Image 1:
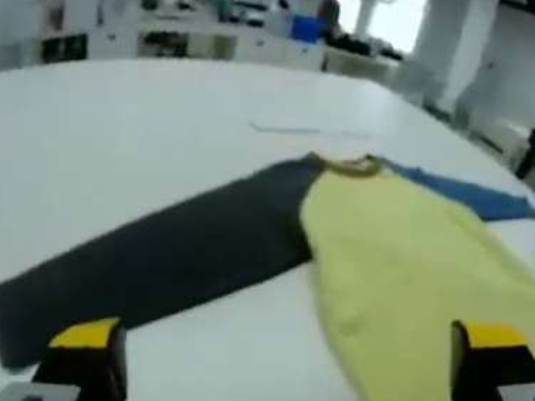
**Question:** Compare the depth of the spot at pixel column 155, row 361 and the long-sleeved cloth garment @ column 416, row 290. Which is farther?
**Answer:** long-sleeved cloth garment @ column 416, row 290

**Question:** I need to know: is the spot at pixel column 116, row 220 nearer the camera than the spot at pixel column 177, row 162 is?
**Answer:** yes

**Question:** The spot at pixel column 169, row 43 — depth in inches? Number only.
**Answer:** 156.2

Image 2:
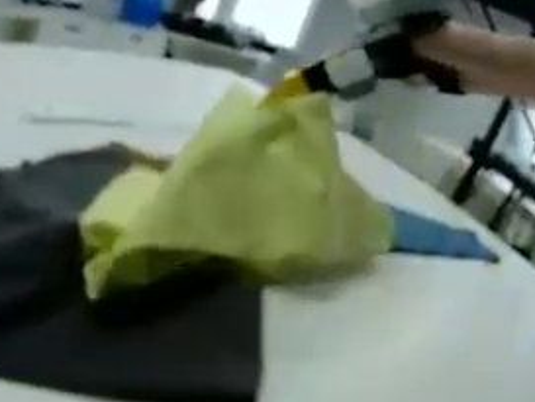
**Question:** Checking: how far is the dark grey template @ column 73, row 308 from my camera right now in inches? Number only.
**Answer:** 7.1

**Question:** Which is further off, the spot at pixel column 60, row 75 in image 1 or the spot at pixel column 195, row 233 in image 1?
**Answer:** spot at pixel column 60, row 75 in image 1

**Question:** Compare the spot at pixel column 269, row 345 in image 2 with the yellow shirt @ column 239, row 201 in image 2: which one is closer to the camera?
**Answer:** spot at pixel column 269, row 345 in image 2

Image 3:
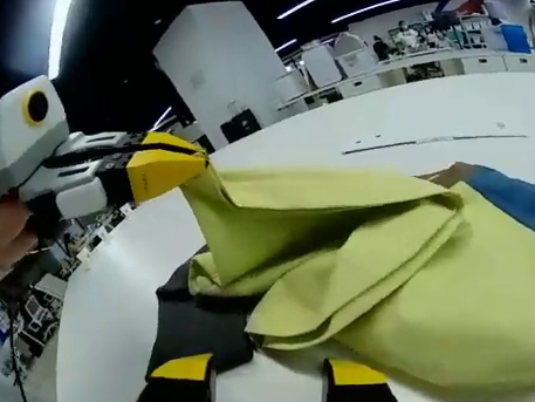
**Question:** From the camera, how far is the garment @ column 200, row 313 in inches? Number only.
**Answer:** 7.7

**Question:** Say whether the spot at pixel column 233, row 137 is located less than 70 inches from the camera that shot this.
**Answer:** no

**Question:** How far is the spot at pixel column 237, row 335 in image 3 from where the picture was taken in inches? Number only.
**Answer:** 6.0

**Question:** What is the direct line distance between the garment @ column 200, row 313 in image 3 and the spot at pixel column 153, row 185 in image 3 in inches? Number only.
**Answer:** 4.8

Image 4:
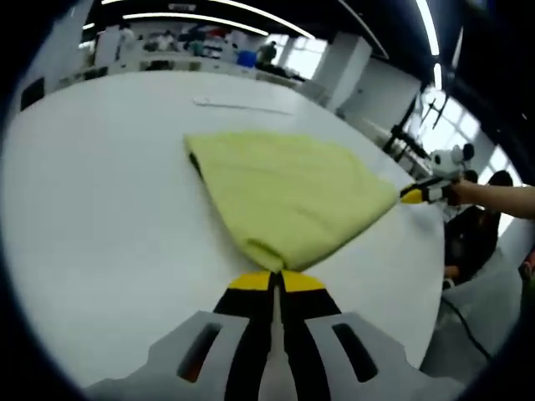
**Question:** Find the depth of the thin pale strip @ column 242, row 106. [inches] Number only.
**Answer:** 15.6

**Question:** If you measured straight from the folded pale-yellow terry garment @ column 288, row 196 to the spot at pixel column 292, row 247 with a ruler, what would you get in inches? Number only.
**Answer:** 2.6

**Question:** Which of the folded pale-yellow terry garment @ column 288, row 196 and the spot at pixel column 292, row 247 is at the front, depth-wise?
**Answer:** spot at pixel column 292, row 247

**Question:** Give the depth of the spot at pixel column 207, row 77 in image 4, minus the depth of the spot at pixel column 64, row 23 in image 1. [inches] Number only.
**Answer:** -36.6

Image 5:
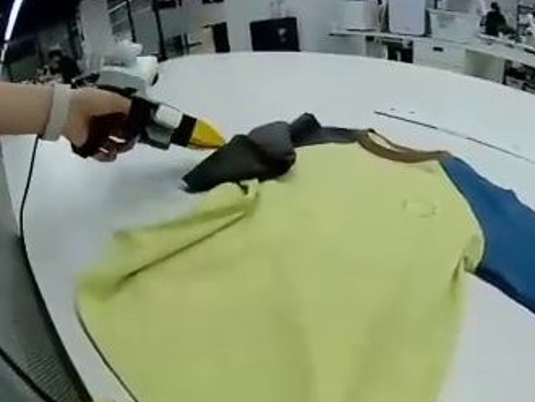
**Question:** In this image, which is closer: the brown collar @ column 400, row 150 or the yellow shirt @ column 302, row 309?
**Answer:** yellow shirt

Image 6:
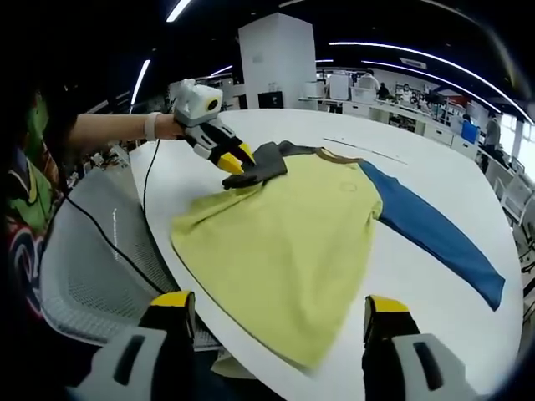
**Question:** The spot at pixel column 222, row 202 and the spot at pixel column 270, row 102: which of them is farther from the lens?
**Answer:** spot at pixel column 270, row 102

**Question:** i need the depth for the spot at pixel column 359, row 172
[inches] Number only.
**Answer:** 13.9

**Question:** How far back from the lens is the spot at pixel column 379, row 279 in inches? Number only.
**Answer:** 6.7

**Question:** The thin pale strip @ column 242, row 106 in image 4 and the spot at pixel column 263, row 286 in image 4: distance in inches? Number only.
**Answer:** 16.5

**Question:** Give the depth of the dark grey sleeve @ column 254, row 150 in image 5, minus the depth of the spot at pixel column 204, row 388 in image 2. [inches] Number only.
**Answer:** 9.9

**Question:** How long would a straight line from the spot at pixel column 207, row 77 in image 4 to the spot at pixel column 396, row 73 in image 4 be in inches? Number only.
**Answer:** 190.2

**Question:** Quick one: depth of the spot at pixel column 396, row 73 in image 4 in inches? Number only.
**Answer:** 113.0

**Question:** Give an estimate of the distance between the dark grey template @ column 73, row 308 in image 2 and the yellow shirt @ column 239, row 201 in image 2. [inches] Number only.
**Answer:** 4.5

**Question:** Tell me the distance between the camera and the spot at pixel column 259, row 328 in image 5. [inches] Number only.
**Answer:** 8.5

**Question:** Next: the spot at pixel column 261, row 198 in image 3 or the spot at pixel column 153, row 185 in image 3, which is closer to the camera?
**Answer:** spot at pixel column 153, row 185 in image 3

